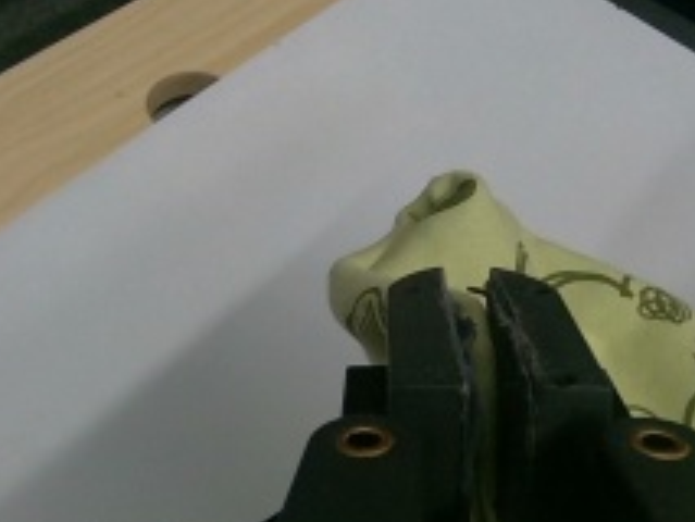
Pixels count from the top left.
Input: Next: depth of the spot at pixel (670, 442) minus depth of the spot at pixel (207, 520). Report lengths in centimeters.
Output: -19.2
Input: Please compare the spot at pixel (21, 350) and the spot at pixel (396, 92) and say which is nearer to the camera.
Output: spot at pixel (21, 350)
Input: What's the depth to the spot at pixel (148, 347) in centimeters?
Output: 29.8
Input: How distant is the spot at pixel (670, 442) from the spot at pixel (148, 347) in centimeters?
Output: 25.6
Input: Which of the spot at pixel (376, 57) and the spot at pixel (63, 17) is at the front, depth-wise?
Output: spot at pixel (376, 57)
